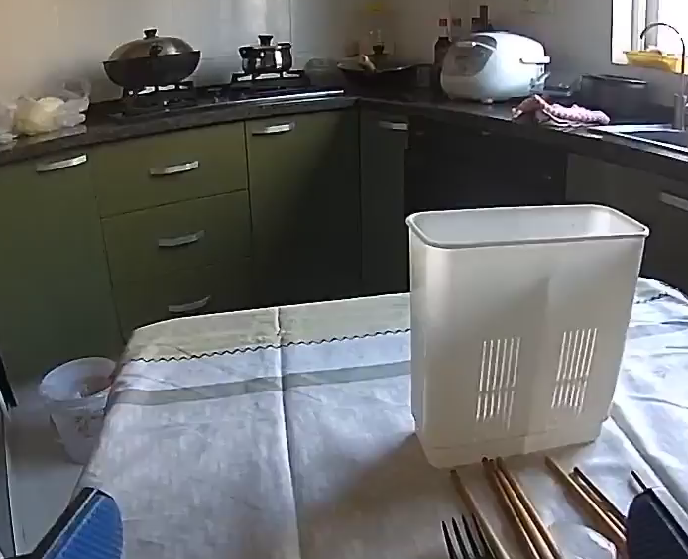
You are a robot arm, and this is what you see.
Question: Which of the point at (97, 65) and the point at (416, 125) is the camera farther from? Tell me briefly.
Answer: I'd go with the point at (97, 65).

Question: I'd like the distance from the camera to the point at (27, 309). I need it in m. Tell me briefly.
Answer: Approximately 1.62m.

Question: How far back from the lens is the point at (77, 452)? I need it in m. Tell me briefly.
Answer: 1.45m from the camera.

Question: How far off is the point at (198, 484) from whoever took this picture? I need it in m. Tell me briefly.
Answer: 0.38m or so.

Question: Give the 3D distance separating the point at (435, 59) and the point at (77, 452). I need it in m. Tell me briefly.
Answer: About 1.72m.

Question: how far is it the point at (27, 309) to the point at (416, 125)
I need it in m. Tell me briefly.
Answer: ~1.25m

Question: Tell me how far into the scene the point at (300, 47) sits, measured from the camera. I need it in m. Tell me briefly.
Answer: Looks like 2.34m.

